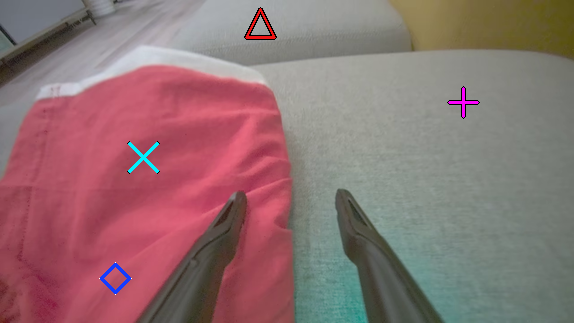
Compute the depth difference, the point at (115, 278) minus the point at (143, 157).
-2.3 cm
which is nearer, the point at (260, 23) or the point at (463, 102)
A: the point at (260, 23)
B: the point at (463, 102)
B
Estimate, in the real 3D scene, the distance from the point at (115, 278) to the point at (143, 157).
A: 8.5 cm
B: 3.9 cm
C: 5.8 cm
C
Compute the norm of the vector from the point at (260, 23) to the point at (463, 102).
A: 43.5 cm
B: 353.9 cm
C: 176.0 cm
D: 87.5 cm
A
